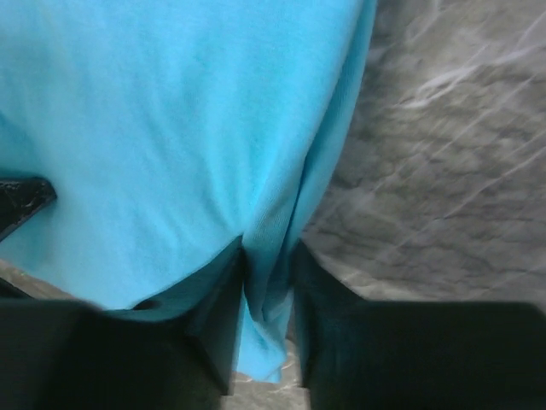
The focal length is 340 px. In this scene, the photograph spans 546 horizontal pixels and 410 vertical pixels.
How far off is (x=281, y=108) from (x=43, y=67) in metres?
0.114

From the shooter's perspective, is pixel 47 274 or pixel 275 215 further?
pixel 47 274

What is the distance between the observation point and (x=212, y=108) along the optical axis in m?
0.122

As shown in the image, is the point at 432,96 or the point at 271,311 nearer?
the point at 432,96

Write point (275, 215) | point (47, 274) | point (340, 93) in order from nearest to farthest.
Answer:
1. point (340, 93)
2. point (275, 215)
3. point (47, 274)

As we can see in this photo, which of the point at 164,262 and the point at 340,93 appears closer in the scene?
the point at 340,93

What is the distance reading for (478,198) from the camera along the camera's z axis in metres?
0.112

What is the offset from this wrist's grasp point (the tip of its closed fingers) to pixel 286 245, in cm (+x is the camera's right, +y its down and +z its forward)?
(0.8, -0.2, -2.0)

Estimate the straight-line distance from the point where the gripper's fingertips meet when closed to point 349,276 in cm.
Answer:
4.0

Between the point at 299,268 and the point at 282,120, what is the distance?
49mm

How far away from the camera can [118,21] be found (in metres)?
0.122

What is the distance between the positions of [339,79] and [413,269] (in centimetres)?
8.3

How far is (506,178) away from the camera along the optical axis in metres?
0.105

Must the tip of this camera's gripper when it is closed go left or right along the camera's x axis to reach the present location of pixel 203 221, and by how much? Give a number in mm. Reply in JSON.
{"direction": "left", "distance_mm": 28}

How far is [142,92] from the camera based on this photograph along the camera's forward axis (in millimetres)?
131

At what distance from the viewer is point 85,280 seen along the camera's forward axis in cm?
20.1

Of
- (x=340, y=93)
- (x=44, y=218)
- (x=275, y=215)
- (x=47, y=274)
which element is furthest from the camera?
(x=47, y=274)

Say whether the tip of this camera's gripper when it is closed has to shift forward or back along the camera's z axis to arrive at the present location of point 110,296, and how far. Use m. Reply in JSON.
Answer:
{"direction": "forward", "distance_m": 0.050}

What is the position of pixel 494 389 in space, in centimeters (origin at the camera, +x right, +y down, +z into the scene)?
(1.9, 1.6, 2.9)

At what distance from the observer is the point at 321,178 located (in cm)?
11.6

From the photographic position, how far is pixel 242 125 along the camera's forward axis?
11.9 cm

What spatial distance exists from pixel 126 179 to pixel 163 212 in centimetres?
2.3

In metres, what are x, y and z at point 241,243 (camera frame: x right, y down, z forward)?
(-0.016, 0.017, 0.138)

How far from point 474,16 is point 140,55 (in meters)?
0.110

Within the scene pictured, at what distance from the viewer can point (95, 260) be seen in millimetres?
189

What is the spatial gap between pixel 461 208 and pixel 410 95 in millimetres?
44

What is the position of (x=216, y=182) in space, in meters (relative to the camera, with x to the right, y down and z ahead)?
(-0.026, -0.009, 0.136)
